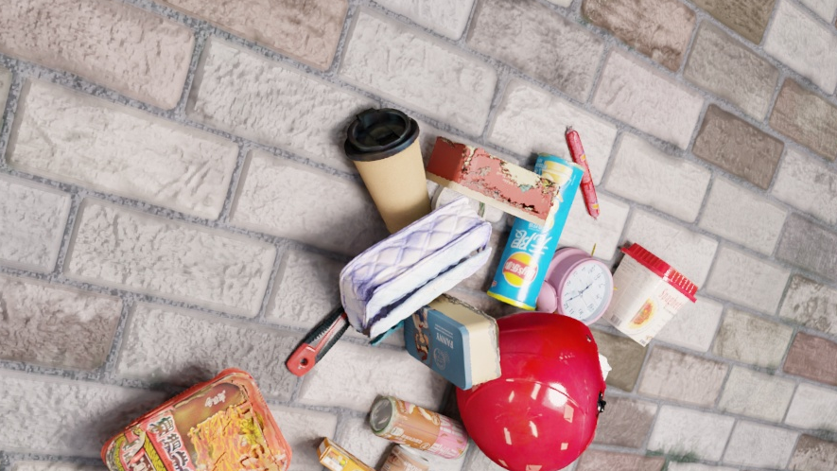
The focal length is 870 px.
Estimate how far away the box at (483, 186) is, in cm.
111.4
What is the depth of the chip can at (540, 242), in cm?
121.3
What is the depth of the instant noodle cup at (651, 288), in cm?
135.3
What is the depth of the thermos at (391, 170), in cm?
105.5
